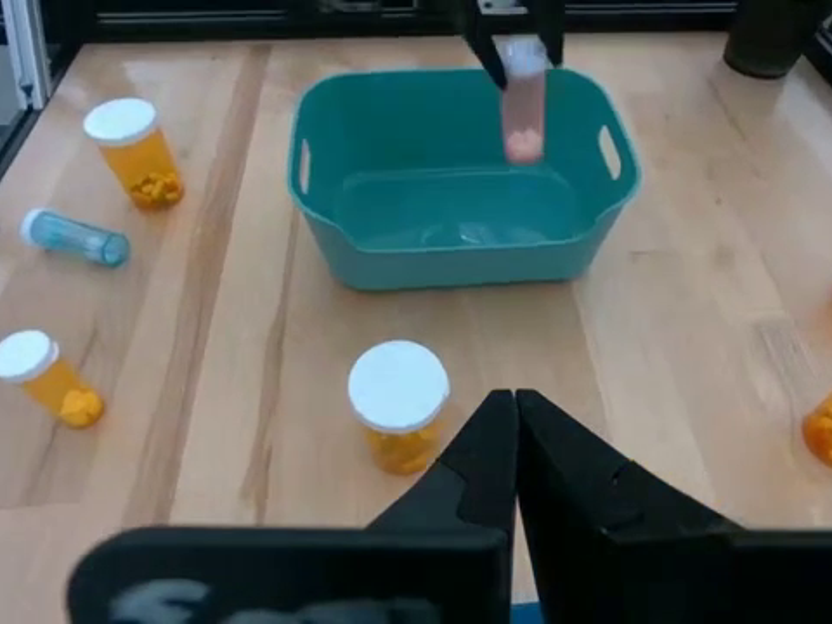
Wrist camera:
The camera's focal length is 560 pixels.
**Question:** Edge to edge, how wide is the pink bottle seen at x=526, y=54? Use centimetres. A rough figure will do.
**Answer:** 2

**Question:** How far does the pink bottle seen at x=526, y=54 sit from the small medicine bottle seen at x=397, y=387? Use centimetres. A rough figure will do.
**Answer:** 17

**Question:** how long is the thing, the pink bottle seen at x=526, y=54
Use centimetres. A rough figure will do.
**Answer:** 7

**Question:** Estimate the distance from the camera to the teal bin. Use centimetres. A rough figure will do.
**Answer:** 41

